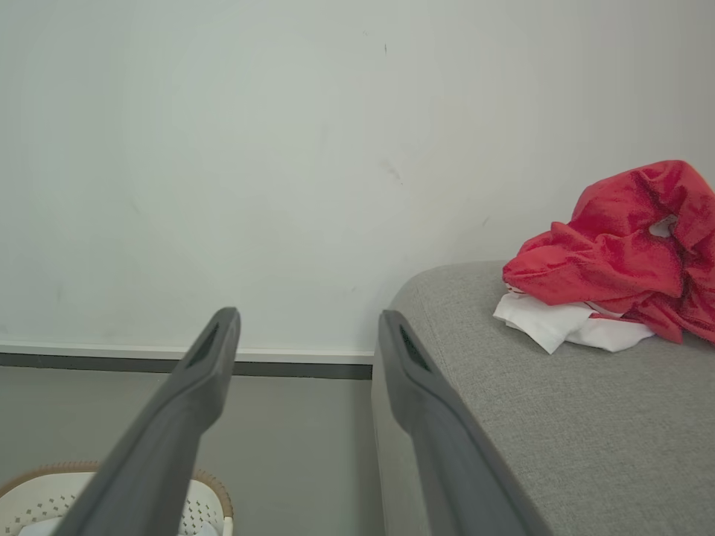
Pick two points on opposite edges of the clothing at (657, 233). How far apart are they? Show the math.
Actual size ≈ 13.6 cm
Edge pixels: (631, 320), (679, 161)
Size in the image = √((679 - 631)² + (320 - 161)²) = 166 px
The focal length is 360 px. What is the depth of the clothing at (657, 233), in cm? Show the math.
Depth = focal length · actual size / size in the image = 360 · 13.6 / 166 = 29.5 cm
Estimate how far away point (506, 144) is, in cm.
53.2
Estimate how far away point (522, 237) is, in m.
0.600
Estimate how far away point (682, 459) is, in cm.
20.6
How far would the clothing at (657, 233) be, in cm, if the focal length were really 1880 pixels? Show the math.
Depth = focal length · actual size / size in the image = 1880 · 13.6 / 166 = 154.0 cm
